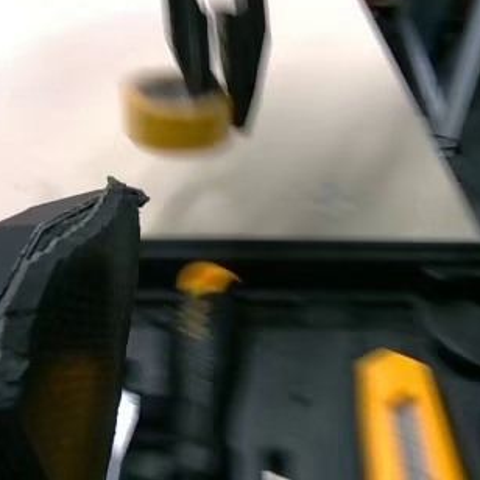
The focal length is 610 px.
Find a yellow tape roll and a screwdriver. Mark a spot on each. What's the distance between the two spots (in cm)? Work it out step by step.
Yellow tape roll: pixel (165, 117), depth ~ 26.3 cm
Screwdriver: pixel (204, 323), depth ~ 23.4 cm
Difference in the image plane ~ 8.8 cm
Depth difference = 26.3 - 23.4 = 2.9 cm
Total distance = sqrt(difference in the image plane**2 + depth difference**2) = sqrt(8.8**2 + 2.9**2) = 9.3 cm
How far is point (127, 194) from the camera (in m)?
0.09
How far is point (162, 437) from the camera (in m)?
0.20
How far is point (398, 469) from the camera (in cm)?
19.2
